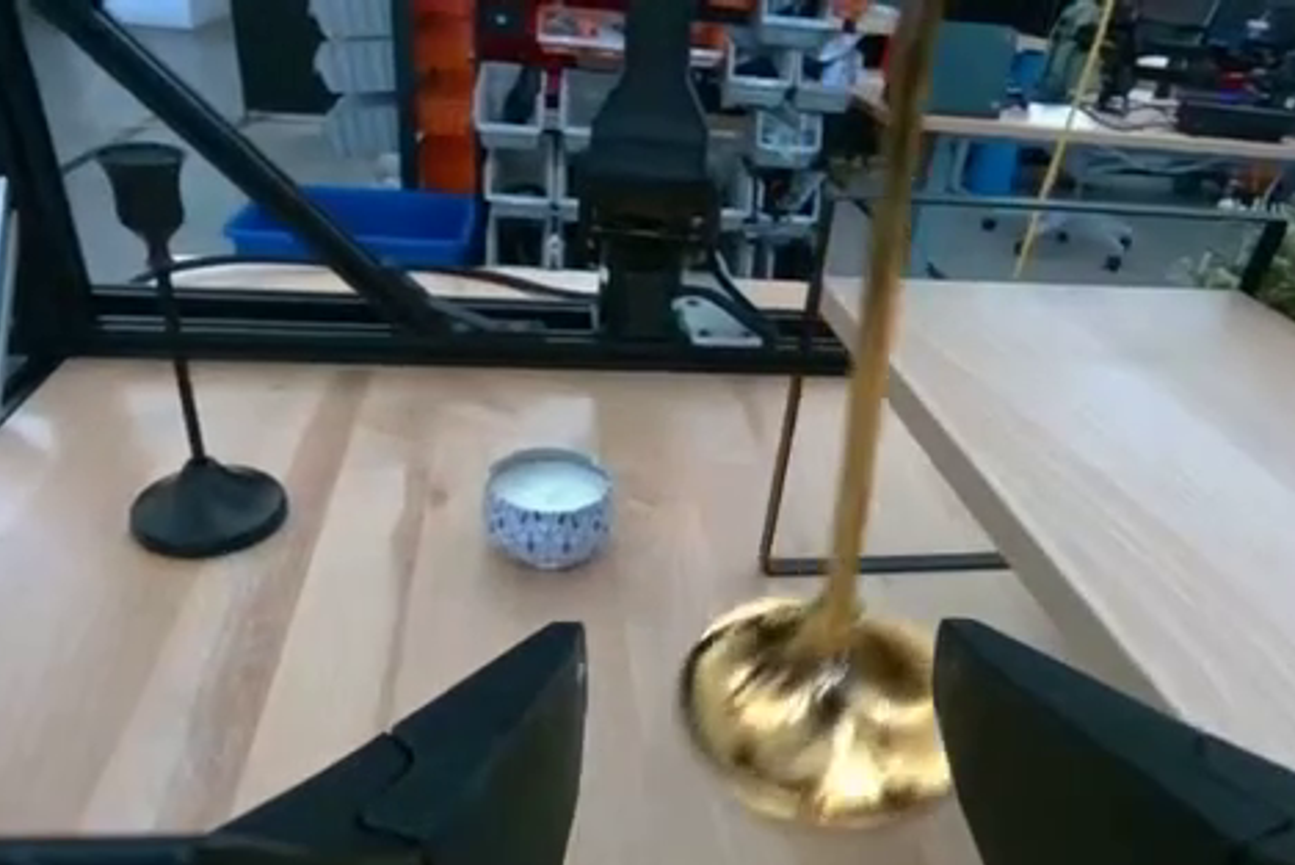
> Estimate the width of the small patterned candle cup: is it above 1 inch? Return a boolean.
True
> Toward which side of the frame must the black candlestick be moved to get to the small patterned candle cup? Say left or right.
Right
